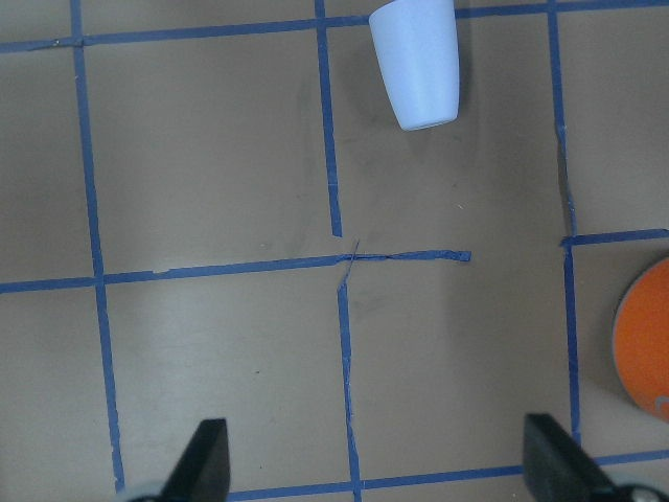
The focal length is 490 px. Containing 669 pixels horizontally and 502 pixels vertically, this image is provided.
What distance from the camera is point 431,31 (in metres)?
0.422

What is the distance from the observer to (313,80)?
490 millimetres

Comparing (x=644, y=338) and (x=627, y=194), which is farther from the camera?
(x=627, y=194)

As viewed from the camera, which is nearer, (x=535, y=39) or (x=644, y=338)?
(x=644, y=338)

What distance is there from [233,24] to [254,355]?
334 millimetres

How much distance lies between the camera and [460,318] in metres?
0.502

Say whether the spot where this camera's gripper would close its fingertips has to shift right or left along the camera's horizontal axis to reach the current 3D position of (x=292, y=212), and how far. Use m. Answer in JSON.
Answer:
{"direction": "left", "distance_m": 0.057}

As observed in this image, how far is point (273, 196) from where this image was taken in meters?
0.492

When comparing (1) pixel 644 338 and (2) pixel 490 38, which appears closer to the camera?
(1) pixel 644 338

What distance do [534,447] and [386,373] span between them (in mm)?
372

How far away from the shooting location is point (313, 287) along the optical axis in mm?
497

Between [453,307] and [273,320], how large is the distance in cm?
18.5

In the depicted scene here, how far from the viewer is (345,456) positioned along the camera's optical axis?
1.654ft

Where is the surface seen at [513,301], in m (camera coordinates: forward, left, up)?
(0.503, -0.184, -0.051)

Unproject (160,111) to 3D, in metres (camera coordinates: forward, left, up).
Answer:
(0.486, 0.176, 0.142)

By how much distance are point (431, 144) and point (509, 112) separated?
3.43 inches

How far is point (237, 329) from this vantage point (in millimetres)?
496

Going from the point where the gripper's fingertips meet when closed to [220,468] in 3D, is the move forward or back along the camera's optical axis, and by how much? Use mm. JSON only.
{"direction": "back", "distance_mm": 24}

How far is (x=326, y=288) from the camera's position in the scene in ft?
1.631

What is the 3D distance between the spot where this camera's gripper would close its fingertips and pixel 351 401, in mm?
355

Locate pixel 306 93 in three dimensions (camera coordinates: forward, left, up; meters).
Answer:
(0.490, 0.029, 0.161)

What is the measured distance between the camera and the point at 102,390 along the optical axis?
19.50 inches

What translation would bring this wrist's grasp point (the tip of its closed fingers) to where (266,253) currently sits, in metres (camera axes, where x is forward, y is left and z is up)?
(0.334, 0.083, 0.057)

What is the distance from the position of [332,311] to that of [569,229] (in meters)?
0.258

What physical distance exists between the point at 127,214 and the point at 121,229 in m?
0.016
